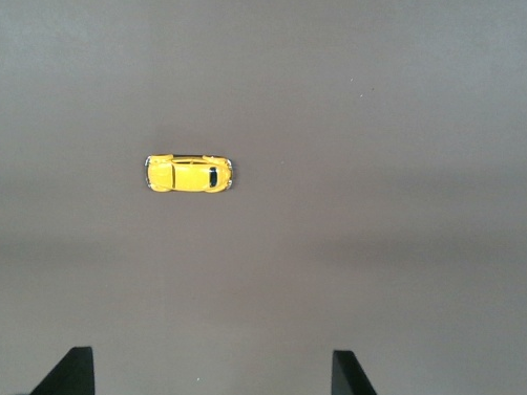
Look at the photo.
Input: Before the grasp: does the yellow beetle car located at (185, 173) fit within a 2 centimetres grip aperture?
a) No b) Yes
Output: a)
